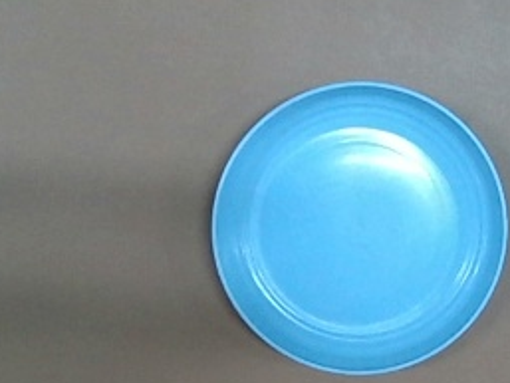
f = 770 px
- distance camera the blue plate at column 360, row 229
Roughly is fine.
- 53 centimetres
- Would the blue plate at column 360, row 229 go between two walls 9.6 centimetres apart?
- no
